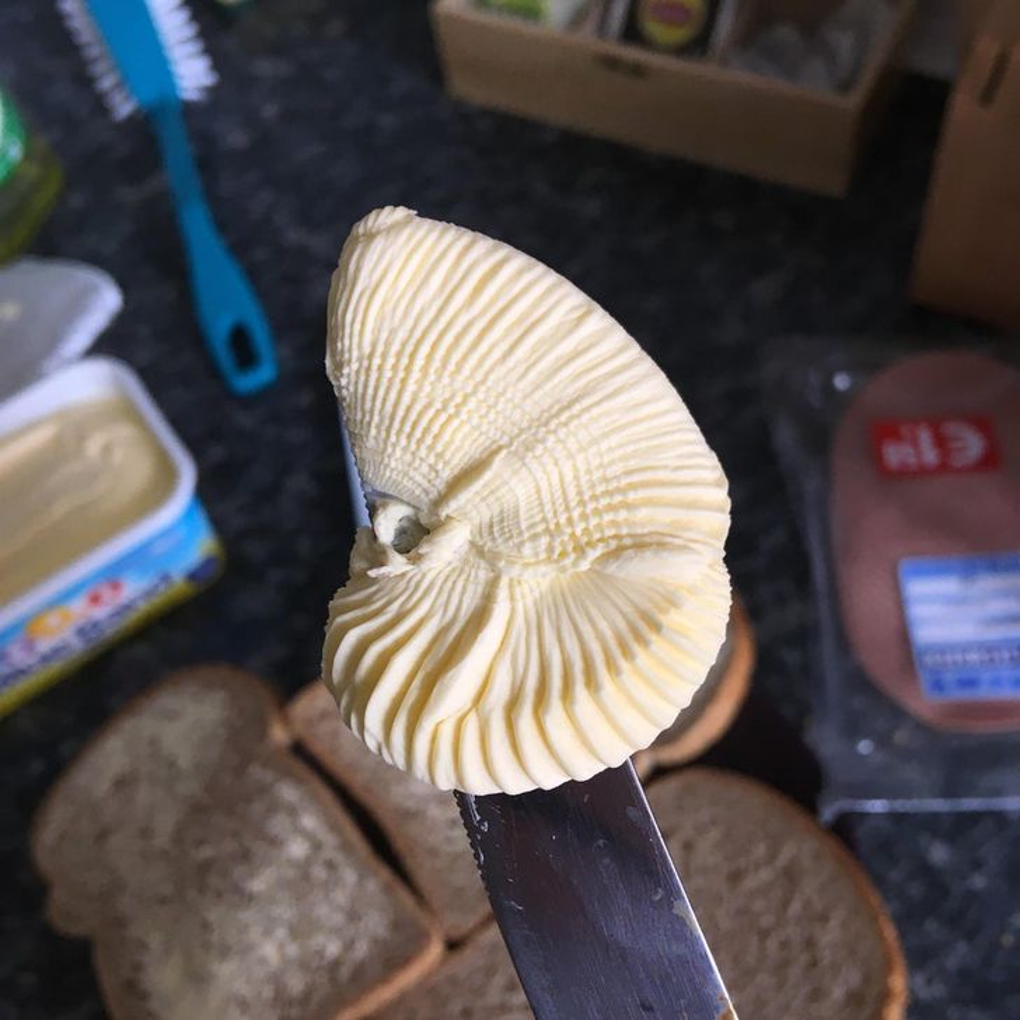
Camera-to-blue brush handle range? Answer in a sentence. The depth at the blue brush handle is 53.8 cm.
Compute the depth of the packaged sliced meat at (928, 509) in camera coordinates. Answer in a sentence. From where the picture was taken, the packaged sliced meat at (928, 509) is about 48.7 cm away.
